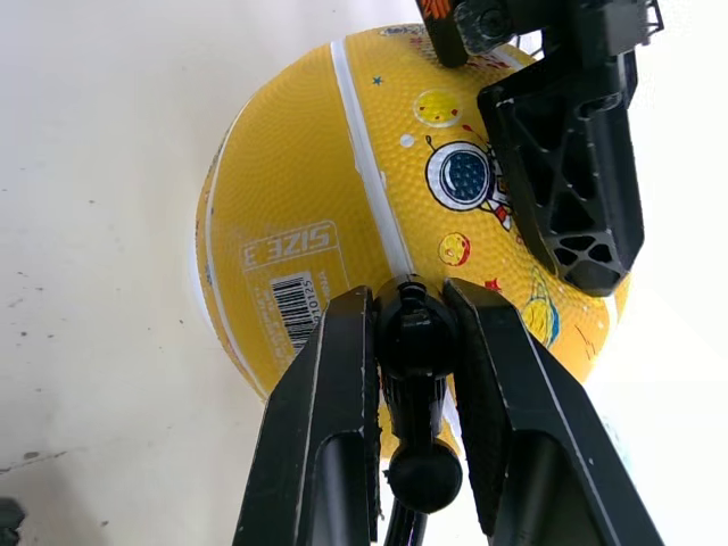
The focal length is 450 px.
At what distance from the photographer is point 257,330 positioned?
0.118 m

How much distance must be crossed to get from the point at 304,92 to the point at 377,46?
0.96 inches

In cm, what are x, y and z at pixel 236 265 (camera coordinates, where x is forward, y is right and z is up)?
(11.7, -3.3, 0.1)

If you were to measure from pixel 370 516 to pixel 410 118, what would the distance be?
0.285 ft

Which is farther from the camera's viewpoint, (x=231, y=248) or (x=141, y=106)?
(x=141, y=106)

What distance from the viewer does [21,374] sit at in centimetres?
15.9

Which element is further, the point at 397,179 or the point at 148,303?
the point at 148,303

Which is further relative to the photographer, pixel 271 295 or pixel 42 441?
pixel 42 441

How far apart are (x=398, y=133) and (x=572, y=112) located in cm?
3.9

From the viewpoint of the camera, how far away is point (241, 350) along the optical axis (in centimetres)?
12.5

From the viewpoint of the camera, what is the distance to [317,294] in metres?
0.109

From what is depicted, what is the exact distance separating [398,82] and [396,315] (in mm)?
63

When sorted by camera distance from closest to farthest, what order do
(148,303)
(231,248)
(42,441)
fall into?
(231,248) → (42,441) → (148,303)

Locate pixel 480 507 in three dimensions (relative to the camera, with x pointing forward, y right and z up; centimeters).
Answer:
(7.6, 2.0, -4.1)

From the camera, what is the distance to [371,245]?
0.106m

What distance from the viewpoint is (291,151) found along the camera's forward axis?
0.114 metres

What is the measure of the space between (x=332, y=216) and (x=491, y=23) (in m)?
0.055

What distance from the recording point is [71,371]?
0.556 ft

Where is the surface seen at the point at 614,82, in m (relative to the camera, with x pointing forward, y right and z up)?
(0.088, 0.050, 0.038)

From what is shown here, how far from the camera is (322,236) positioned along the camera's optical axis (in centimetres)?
10.9

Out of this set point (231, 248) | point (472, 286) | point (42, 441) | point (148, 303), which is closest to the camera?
point (472, 286)

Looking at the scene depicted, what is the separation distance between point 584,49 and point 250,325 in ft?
0.323

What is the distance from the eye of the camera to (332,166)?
109 millimetres
